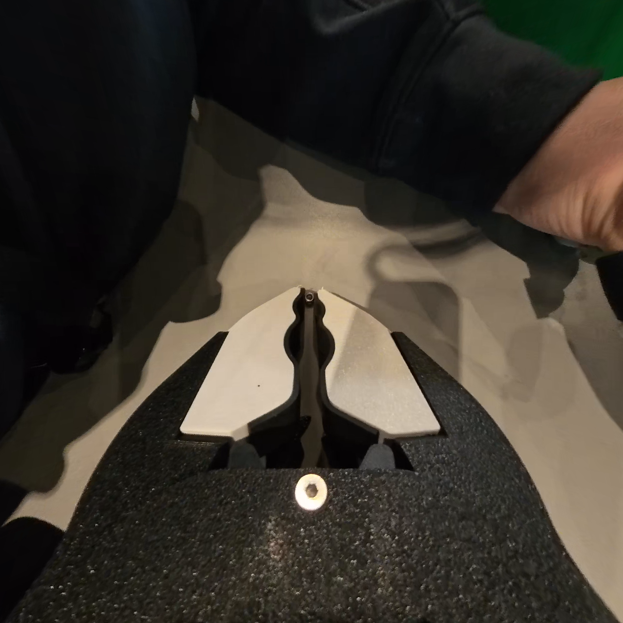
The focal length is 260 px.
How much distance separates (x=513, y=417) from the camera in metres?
0.13

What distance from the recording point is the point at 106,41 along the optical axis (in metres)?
0.08

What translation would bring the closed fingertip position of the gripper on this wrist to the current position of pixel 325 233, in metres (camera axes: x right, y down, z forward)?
(0.009, -0.037, 0.016)

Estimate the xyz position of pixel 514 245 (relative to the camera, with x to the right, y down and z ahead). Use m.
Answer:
(0.117, -0.038, 0.151)

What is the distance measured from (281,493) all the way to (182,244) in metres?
0.15

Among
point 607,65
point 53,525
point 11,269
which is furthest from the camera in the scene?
point 607,65

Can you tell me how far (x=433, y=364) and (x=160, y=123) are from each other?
0.14m

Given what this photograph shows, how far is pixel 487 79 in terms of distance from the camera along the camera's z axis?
102mm

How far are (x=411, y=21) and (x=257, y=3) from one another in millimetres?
75

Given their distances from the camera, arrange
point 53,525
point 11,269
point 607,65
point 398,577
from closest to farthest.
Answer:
point 398,577 → point 11,269 → point 53,525 → point 607,65

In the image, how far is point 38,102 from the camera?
0.230 ft

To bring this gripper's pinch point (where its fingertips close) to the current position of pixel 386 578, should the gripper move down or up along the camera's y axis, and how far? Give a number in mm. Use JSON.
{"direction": "down", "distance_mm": 50}

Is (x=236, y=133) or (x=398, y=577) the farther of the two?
(x=236, y=133)

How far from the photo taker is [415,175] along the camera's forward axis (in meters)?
0.14

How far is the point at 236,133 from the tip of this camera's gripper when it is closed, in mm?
132

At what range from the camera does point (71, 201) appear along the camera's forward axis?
3.47 inches

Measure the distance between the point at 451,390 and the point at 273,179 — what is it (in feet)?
0.53

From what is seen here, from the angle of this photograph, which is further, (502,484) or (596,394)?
(596,394)

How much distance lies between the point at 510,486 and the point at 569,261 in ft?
0.51

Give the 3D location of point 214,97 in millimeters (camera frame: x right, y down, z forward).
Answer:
(-68, -149, 182)

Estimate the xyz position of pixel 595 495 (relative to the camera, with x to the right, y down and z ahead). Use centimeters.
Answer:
(12.7, 8.2, 11.7)

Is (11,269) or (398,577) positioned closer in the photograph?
(398,577)

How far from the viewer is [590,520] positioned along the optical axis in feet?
0.38

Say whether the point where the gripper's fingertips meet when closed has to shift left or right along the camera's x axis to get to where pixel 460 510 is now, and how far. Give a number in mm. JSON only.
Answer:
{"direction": "right", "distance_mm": 26}

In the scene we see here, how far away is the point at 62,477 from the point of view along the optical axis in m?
0.13

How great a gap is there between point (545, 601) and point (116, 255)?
0.16 meters

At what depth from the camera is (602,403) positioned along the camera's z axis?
12.7 cm
